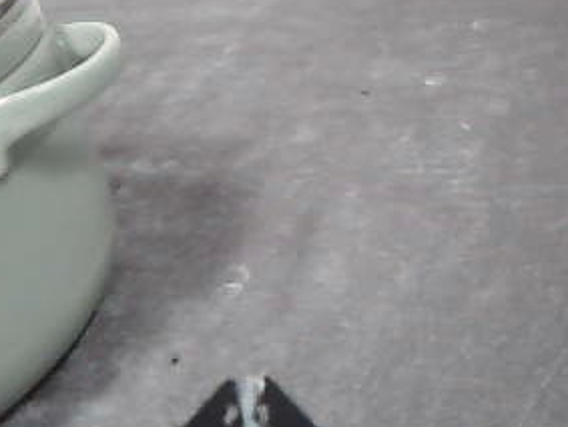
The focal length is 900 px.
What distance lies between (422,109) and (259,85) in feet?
0.385

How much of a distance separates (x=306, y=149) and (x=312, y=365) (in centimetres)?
17.4

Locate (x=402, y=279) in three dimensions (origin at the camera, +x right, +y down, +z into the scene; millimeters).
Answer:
(48, 27, 366)

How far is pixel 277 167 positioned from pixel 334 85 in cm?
10.1

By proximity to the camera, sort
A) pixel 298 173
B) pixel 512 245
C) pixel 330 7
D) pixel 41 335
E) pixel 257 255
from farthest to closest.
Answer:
pixel 330 7 > pixel 298 173 > pixel 257 255 > pixel 512 245 > pixel 41 335

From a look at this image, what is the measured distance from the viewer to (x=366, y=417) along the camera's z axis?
0.303 metres

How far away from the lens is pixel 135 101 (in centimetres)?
57.9

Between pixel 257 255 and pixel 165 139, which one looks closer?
pixel 257 255

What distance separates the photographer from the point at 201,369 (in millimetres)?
338

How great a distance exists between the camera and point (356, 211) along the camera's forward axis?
1.366ft

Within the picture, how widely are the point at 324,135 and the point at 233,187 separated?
0.209 feet

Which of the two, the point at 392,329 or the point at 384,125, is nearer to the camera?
the point at 392,329

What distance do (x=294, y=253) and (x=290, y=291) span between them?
2.8 centimetres

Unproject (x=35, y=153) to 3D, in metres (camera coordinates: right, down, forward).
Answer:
(-0.083, -0.020, 0.298)

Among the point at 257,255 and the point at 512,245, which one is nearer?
the point at 512,245

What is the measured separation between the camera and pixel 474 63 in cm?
53.5

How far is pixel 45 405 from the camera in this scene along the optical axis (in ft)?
1.099

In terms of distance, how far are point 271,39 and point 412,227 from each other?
0.271m

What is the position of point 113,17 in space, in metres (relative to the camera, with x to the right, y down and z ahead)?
(-0.140, -0.161, 0.739)

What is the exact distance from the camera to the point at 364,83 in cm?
53.8

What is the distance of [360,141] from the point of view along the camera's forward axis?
47.8 centimetres

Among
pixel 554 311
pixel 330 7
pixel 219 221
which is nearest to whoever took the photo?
pixel 554 311

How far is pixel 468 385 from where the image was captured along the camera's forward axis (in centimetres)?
30.9
